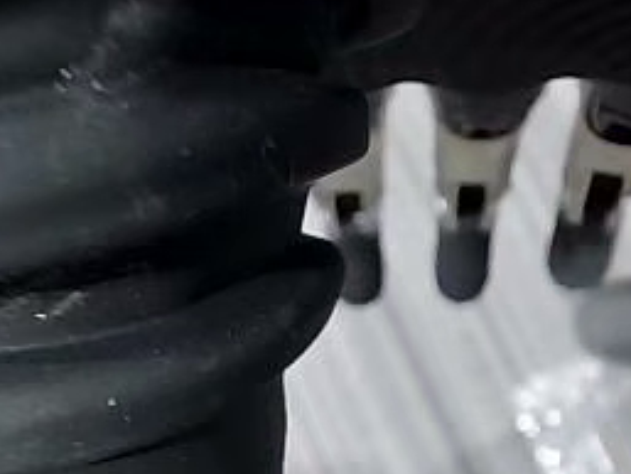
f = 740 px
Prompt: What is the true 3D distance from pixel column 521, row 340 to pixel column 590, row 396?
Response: 6.8 cm

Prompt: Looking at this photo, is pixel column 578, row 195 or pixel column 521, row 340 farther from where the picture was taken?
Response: Pixel column 521, row 340

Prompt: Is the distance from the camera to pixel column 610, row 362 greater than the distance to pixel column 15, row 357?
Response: Yes

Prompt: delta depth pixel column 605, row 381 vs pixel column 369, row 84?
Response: 43.9 cm

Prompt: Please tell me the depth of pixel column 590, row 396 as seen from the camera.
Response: 54.6 cm

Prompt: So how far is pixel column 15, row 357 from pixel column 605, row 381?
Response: 56.1 cm

